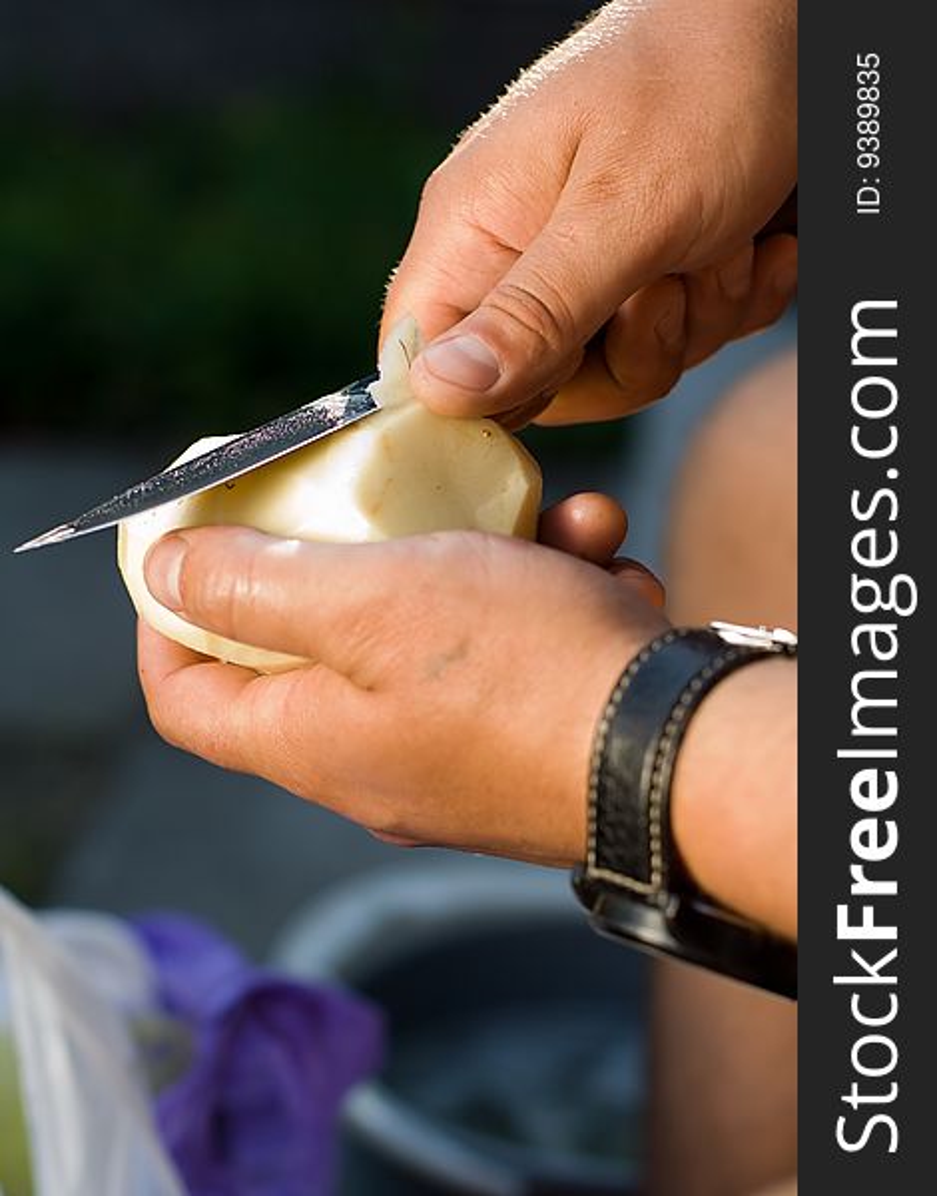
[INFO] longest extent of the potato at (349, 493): 93mm.
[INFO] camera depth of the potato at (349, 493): 663mm.
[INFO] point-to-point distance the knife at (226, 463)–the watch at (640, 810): 122mm.
